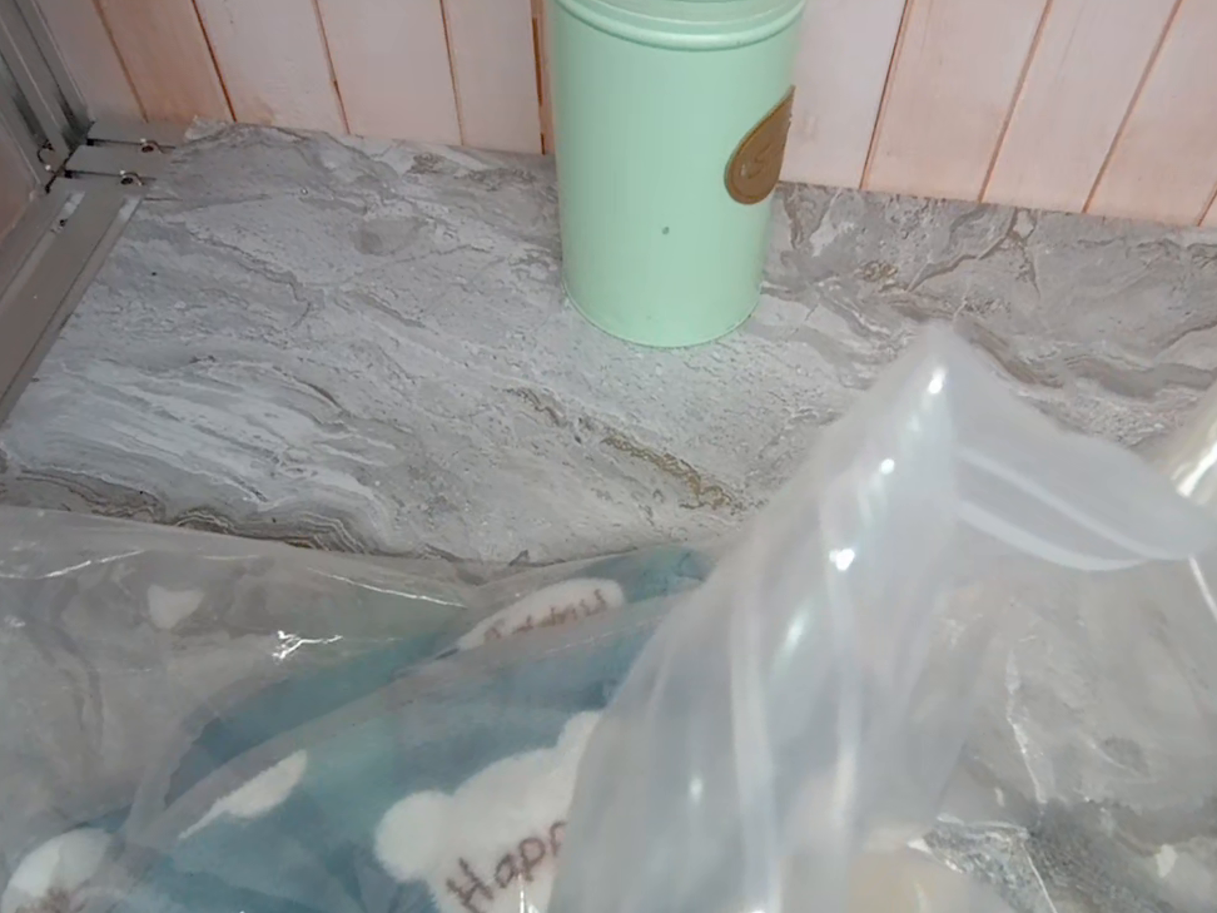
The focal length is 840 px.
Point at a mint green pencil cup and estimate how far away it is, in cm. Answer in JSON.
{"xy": [666, 50], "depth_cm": 30.2}
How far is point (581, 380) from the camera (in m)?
0.389
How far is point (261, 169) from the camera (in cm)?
45.5
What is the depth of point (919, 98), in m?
0.468
